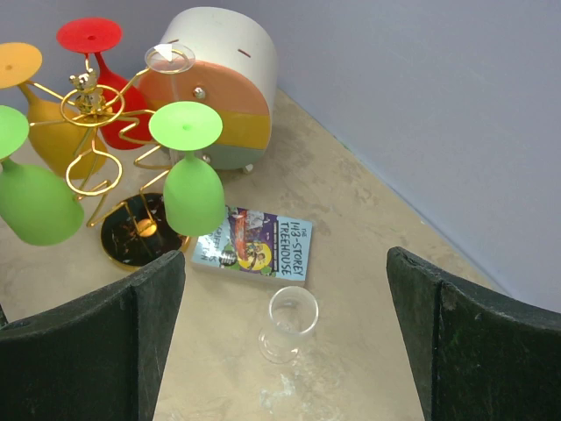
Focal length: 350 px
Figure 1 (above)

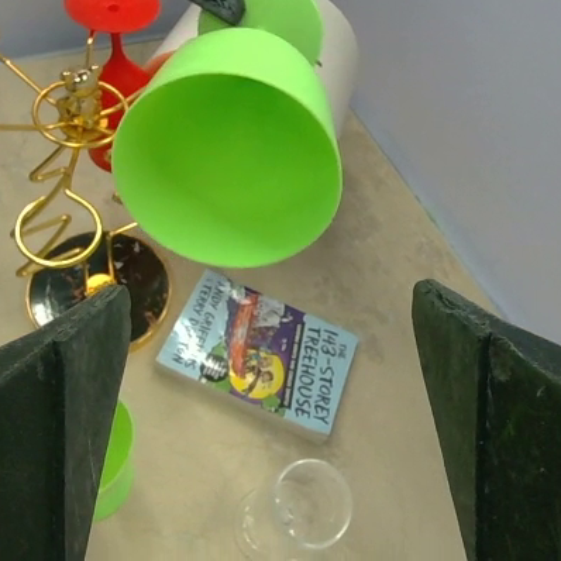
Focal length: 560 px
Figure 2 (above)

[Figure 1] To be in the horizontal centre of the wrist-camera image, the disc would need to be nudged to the right.
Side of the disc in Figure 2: left.
